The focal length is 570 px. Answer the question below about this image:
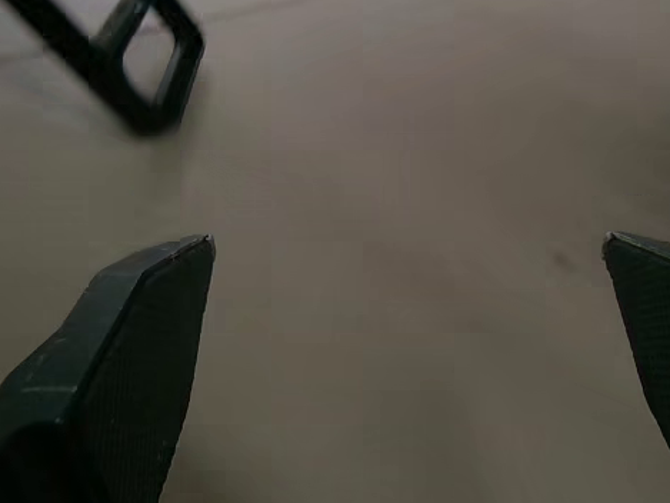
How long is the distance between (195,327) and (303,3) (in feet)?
0.90

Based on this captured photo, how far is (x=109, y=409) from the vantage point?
0.06 metres

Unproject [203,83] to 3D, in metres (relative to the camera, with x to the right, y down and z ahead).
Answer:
(-0.056, -0.071, 0.240)

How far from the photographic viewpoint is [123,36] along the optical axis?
19.1cm

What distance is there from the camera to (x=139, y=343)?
0.234 ft

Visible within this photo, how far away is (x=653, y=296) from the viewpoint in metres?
0.09

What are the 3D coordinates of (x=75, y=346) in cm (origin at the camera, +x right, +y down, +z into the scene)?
(-2.9, 1.1, 6.5)

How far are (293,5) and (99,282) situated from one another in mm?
282

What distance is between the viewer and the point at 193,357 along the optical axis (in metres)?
0.09

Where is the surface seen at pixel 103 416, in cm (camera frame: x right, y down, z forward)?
(-2.5, 1.8, 6.3)

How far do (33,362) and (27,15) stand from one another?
143 millimetres

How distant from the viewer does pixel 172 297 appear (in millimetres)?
84

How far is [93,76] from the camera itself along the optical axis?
183 millimetres

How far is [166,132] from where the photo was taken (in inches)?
8.27

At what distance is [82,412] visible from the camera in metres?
0.06
